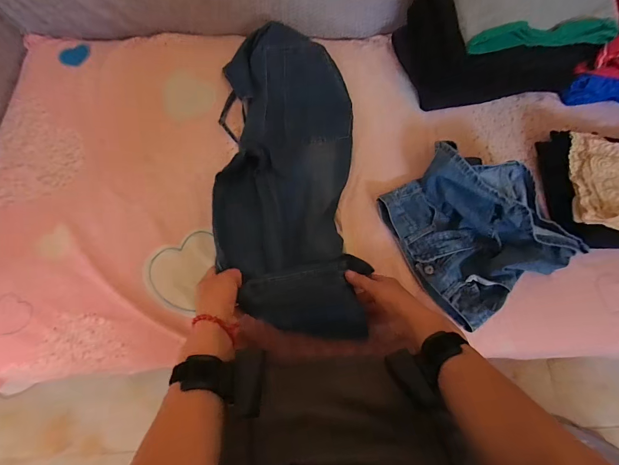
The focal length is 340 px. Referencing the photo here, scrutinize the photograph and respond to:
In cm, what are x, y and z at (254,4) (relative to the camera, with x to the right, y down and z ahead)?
(-12.9, -53.0, 79.0)

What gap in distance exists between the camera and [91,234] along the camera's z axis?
0.660m

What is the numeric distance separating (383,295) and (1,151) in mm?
837

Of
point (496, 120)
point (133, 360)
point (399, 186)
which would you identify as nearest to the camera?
point (133, 360)

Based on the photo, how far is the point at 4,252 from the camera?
645 mm

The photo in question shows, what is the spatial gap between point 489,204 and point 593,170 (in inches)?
8.45

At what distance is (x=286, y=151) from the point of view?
69.4 centimetres

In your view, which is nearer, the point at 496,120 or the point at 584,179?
the point at 584,179

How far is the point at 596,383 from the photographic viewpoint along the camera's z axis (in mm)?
856

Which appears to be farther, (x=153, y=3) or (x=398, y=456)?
(x=153, y=3)

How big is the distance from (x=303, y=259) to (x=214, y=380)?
23.5 centimetres

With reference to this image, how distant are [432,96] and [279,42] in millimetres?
361

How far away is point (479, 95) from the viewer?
2.540ft

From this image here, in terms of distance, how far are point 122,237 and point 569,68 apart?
0.995 m

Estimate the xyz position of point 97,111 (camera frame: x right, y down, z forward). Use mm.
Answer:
(-464, -266, 743)

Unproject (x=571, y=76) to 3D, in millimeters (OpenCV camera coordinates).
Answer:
(575, -343, 745)

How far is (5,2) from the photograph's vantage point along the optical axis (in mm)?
755

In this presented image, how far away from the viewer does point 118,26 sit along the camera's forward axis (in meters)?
0.824

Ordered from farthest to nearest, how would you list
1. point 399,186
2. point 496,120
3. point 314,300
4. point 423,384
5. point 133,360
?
point 496,120, point 399,186, point 133,360, point 314,300, point 423,384

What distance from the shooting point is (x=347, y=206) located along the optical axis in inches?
27.64

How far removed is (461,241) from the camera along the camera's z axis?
2.115 feet

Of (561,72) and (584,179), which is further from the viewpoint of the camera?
(561,72)

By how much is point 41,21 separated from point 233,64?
0.465m
